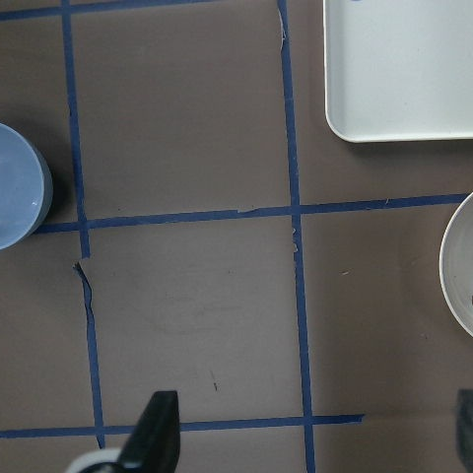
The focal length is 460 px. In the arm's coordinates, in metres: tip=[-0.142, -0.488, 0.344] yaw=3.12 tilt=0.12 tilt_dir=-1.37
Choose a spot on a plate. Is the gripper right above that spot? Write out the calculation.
Plate: pixel (464, 297)
Where the gripper would land: (300, 289)
Gap right in the image ≈ 0.177 m
Gap up in the image ≈ -0.011 m
Image right, in the arm's axes = (cos(yaw), sin(yaw)) = (cos(3.12), sin(3.12)) = (-1.000, 0.022)
Image up, in the arm's axes = (-sin(yaw), cos(yaw)) = (-0.022, -1.000)
Move = gap right * image right + gap up * image up = 0.177 * (-1.000, 0.022) + (-0.011) * (-0.022, -1.000) = (-0.177, 0.015) m
New position = tip + move = (-0.142, -0.488) + (-0.177, 0.015) = (-0.319, -0.473) m
Distance to move = sqrt((-0.177)^2 + 0.015^2) = 0.178 m
Lined up (within 0.02 m)? 0.178 >= 0.02, so no
